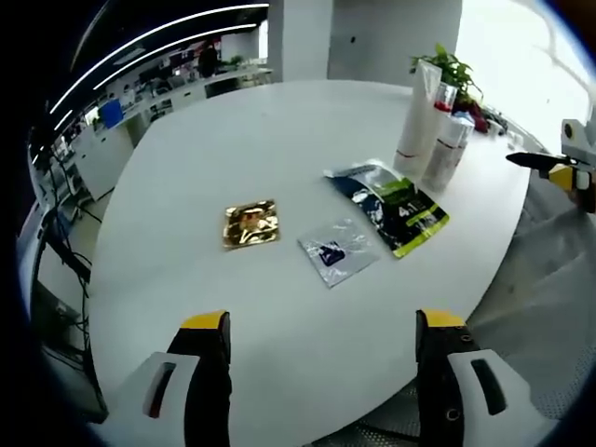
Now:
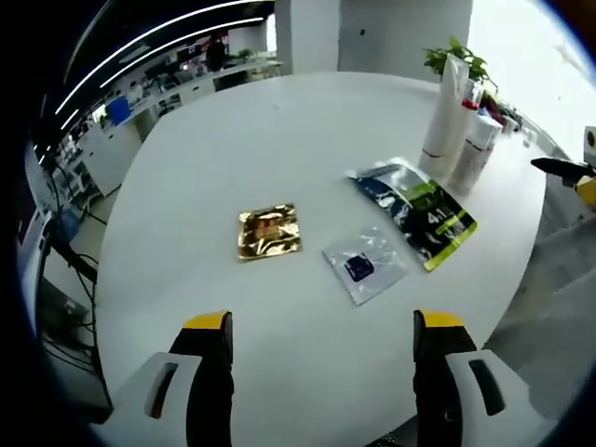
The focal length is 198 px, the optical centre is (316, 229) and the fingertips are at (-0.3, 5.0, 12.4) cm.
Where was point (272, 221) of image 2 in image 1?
[254, 215]
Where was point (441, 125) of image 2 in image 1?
[414, 126]
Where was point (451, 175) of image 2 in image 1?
[424, 173]
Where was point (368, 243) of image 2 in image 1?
[340, 233]
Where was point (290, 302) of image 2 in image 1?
[268, 284]
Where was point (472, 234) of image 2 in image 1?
[444, 226]
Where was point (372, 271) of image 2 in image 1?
[343, 257]
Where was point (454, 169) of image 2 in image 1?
[427, 166]
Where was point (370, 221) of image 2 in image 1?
[343, 214]
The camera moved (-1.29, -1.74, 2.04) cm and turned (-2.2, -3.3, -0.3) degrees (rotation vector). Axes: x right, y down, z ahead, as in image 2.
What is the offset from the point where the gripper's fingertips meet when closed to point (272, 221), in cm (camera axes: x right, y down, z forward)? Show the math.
Match in image 1: (254, 215)
Lens distortion: small
Corrected for the turn = (254, 215) rotated by (2.2, 3.3, 0.3) degrees = (266, 207)
Parallax in y = 207 - 221 = -14 px
Pixels from centre = 207 - 229 = -22 px
Depth = (focal length * move down - pixels from centre * move ahead) / parallax = (198 * (-1.74) - (-22) * 2.04) / (-14) = (-344.52 - (-44.88)) / (-14) = -299.64 / (-14) = 21.4 cm
Right of the camera = (x - centre x) * depth / focal length = (272 - 316) * 21.4 / 198 = -4.8 cm
Down from the camera = (y - centre y) * depth / focal length = (221 - 229) * 21.4 / 198 = -0.9 cm
From the fingertips = (right, down, depth) - fingertips = (-4.8, -0.9, 21.4) - (-0.3, 5.0, 12.4) = (-4.5, -5.9, 9.0) cm
Between the fingers? no
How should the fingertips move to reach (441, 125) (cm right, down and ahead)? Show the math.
Match in image 1: (414, 126)
Lens distortion: too large to triangulate
Depth by eye ≈ 19.6 cm
Right of the camera ≈ 16.6 cm
Down from the camera ≈ -13.8 cm
From the fingertips = (right, down, depth) - fingertips = (16.6, -13.8, 19.6) - (-0.3, 5.0, 12.4) = (16.9, -18.8, 7.2) cm
Between the fingers? no
